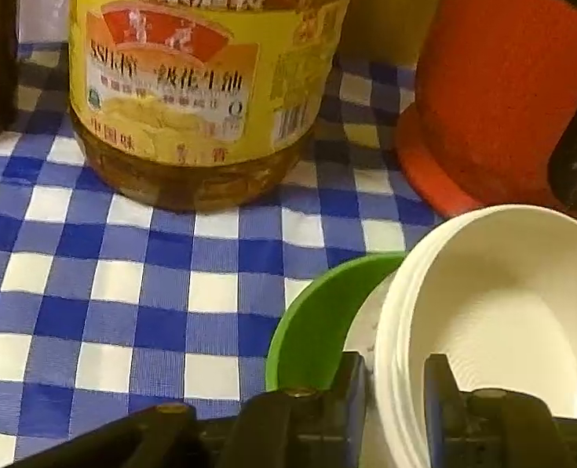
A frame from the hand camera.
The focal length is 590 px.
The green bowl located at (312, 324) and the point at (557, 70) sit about 7.9 inches from each other.
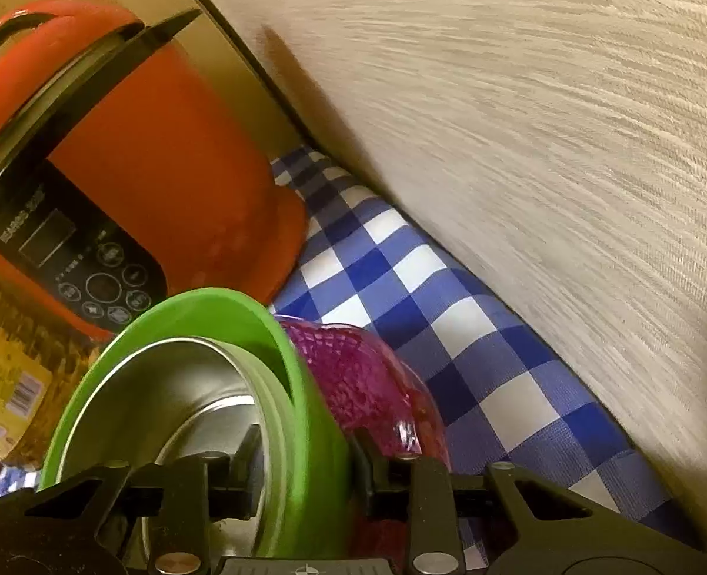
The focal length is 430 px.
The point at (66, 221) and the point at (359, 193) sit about 8.7 inches from each other.
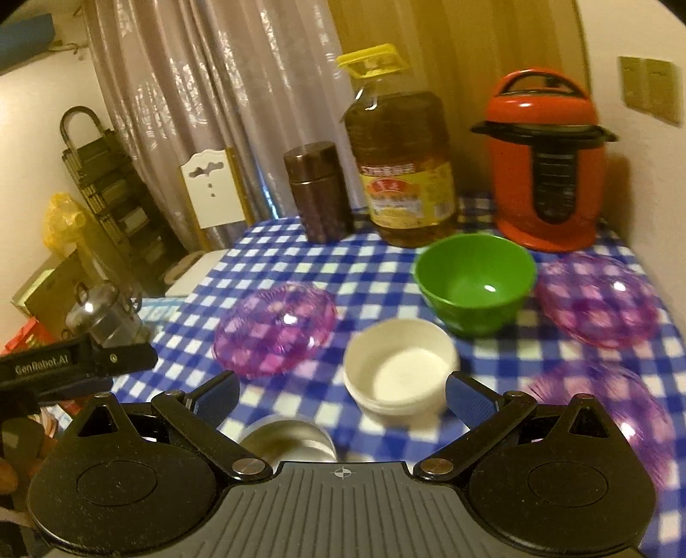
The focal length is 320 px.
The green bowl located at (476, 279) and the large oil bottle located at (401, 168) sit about 8.3 inches from each other.
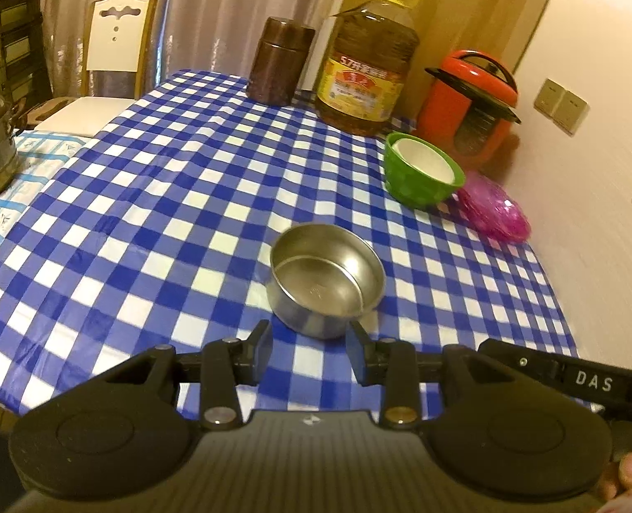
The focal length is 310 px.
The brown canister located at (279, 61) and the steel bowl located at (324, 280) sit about 19.8 inches from each other.
